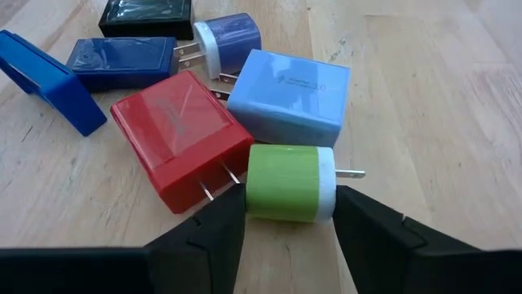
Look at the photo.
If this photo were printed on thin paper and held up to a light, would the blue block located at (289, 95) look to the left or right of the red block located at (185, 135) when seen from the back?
left
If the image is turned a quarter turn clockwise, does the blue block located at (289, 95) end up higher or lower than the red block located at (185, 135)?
lower
